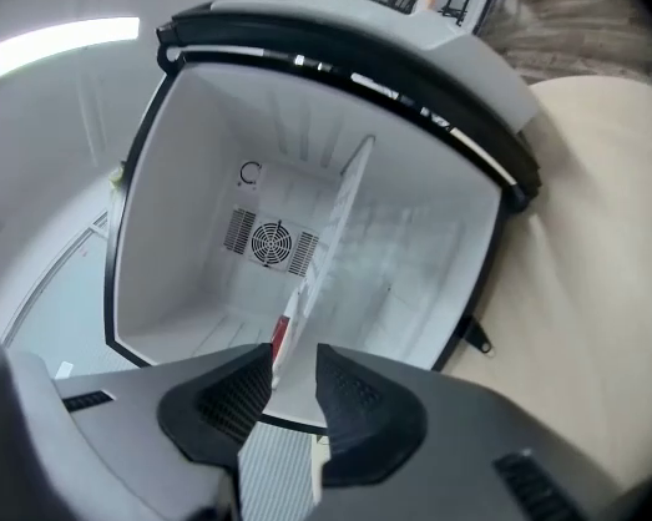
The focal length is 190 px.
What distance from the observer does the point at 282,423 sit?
20.5 centimetres

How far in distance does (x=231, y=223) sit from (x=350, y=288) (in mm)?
287

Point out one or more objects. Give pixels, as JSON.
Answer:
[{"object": "red food plate", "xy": [279, 334]}]

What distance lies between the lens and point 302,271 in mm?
384

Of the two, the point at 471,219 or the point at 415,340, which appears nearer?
the point at 471,219

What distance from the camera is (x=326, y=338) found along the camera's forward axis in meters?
0.415

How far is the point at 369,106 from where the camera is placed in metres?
0.157

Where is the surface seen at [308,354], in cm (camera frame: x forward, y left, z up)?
(35.3, 3.1, -18.8)

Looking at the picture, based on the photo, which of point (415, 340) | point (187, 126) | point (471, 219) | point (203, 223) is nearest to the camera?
point (187, 126)

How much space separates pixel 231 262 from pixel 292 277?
0.438 feet

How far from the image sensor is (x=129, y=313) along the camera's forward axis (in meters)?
0.171

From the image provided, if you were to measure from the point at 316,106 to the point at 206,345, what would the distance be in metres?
0.367

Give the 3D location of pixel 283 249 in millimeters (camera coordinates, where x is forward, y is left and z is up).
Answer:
(369, 84, 21)

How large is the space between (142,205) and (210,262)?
21.4cm

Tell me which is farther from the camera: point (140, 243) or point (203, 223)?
point (203, 223)

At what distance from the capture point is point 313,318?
0.405 metres

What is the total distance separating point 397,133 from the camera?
0.179 metres

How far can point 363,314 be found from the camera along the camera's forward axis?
0.413m
